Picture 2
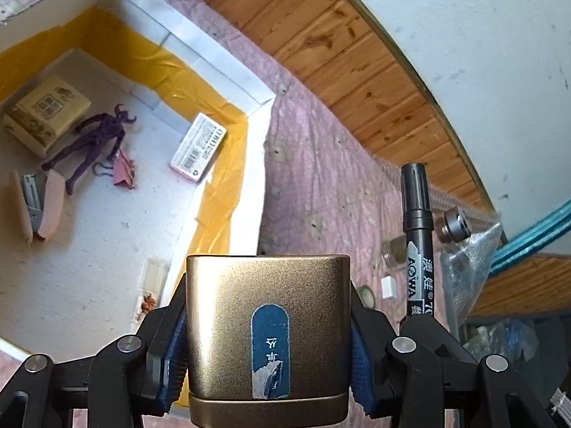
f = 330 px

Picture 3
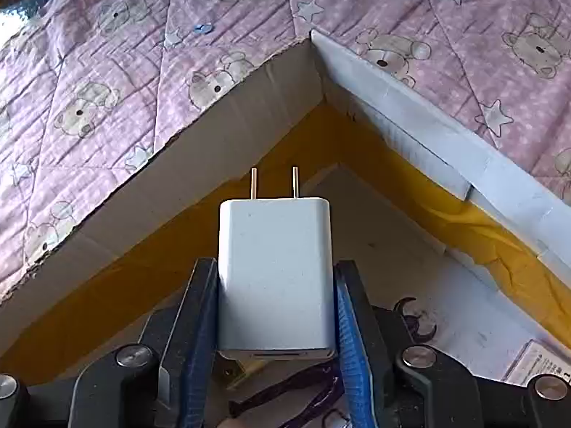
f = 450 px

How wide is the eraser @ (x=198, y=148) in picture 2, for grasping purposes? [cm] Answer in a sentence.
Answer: Measured across, the eraser @ (x=198, y=148) in picture 2 comes to 4.0 cm.
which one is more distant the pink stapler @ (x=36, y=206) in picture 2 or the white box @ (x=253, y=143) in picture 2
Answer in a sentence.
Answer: As for the pink stapler @ (x=36, y=206) in picture 2 and the white box @ (x=253, y=143) in picture 2, the farther away is the white box.
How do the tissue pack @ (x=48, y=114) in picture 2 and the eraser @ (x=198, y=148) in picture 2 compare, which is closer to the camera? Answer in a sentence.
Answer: When the tissue pack @ (x=48, y=114) in picture 2 and the eraser @ (x=198, y=148) in picture 2 are compared by distance to the camera, the closer is the tissue pack.
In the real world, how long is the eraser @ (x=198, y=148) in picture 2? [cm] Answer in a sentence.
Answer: Based on the photo, the length of the eraser @ (x=198, y=148) in picture 2 is estimated at 6.9 cm.
